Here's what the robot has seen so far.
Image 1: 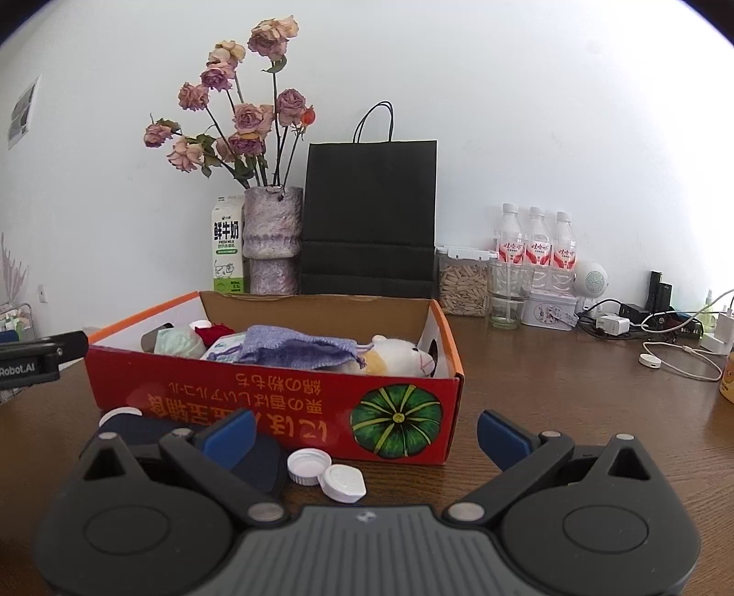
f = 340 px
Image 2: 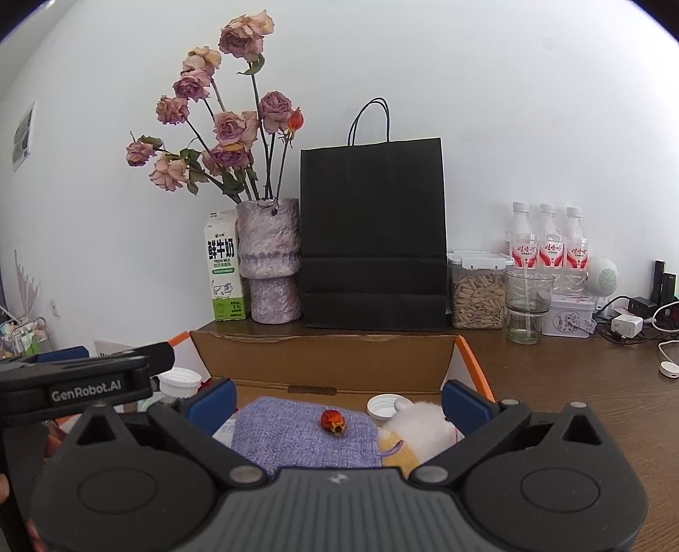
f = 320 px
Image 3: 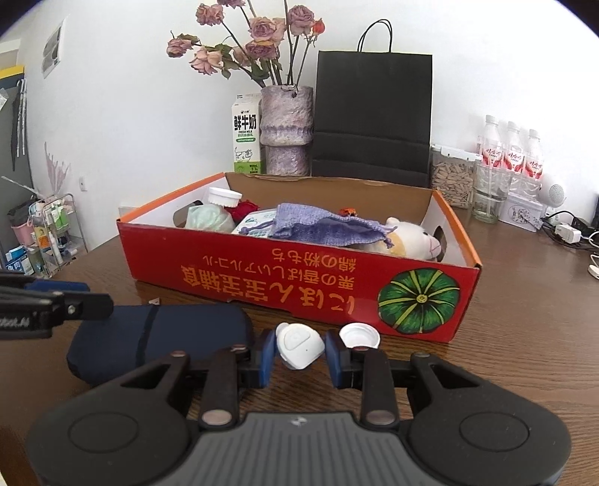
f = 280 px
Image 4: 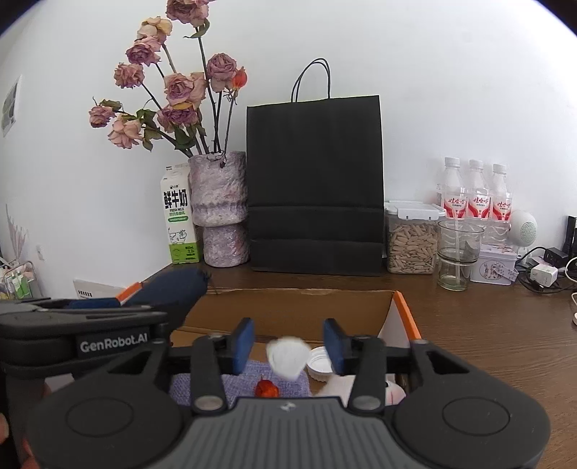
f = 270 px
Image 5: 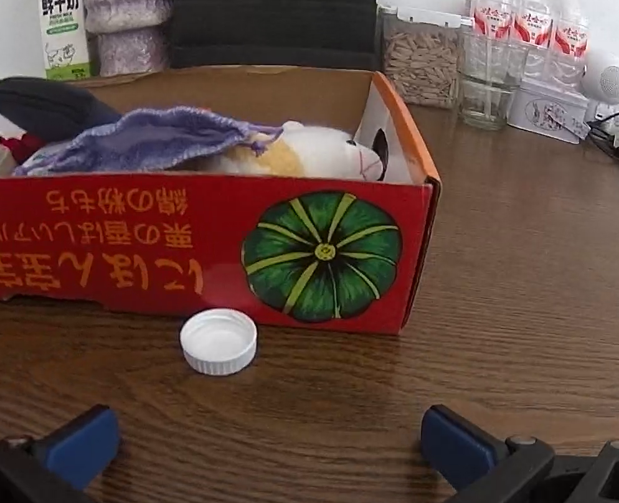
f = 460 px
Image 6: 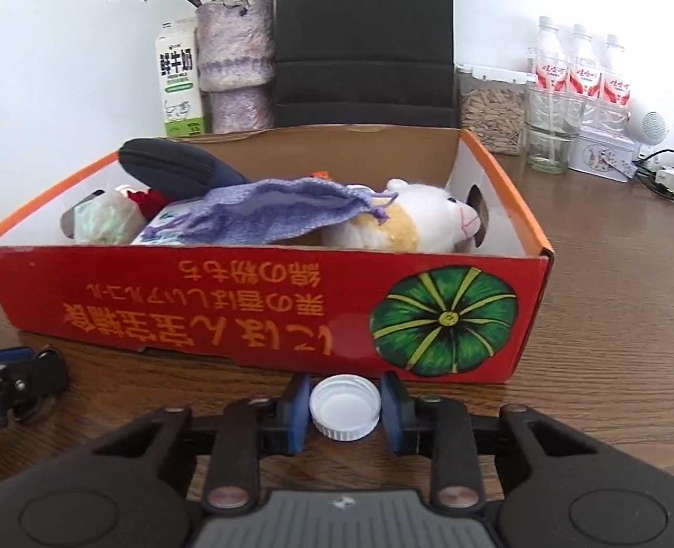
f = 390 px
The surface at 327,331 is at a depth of 162 mm.
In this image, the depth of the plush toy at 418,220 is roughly 209 mm.
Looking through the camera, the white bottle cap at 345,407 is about 139 mm away.
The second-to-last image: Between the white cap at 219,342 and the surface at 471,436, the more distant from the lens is the white cap at 219,342.
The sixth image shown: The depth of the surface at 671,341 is 181 mm.
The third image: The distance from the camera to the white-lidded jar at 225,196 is 308 mm.
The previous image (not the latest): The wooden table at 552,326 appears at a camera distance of 208 mm.
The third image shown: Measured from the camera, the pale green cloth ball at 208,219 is 290 mm away.
